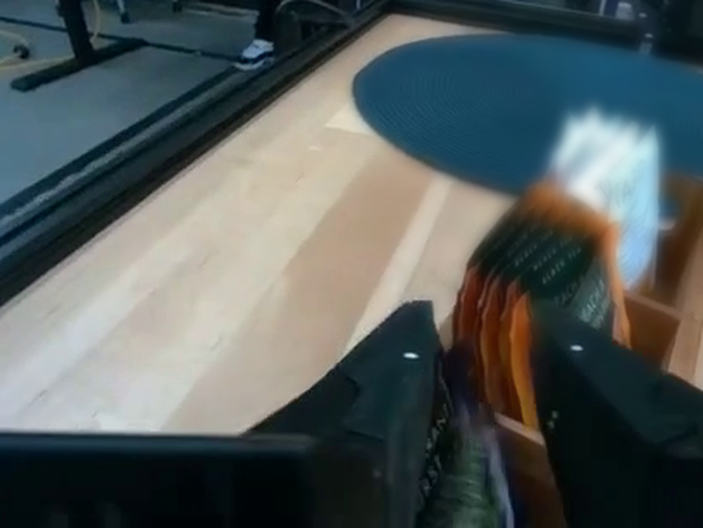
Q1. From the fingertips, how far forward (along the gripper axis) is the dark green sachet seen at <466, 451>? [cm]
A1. The dark green sachet seen at <466, 451>: 1.0 cm.

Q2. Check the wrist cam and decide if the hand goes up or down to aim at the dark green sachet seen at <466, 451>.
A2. Move down in the image.

